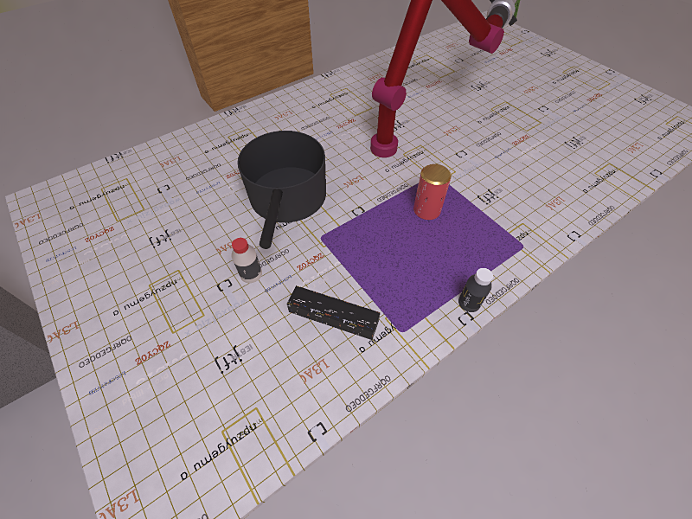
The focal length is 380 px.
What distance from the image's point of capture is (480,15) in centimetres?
87.6

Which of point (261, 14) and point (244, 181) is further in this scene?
point (261, 14)

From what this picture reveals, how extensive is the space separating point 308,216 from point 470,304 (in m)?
0.422

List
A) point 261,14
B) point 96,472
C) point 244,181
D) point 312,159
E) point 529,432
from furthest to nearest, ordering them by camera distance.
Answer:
point 261,14 > point 529,432 > point 312,159 > point 244,181 > point 96,472

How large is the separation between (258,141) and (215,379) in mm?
552

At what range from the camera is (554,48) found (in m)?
1.375

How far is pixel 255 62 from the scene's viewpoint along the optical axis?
2.468 m

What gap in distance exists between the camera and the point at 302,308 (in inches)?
28.70

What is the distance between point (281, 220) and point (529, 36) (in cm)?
124.8

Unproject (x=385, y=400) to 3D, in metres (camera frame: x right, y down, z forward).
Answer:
(0.070, 0.248, 0.666)

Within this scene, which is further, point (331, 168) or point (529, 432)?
point (529, 432)

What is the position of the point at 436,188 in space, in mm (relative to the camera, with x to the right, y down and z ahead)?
(195, -154, 814)

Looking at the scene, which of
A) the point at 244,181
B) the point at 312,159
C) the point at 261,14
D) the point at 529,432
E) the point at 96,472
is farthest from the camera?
the point at 261,14

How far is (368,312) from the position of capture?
723mm

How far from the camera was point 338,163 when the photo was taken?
3.357 ft

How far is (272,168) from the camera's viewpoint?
0.996m

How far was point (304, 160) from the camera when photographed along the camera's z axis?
980 mm

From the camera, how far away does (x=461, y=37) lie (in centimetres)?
142.3

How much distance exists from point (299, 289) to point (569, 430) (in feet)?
4.112

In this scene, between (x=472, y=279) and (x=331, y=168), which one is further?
(x=331, y=168)

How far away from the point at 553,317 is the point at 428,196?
1.157m

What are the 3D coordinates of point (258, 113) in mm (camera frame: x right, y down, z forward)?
(-268, -446, 1153)

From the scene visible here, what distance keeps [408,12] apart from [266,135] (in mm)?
413
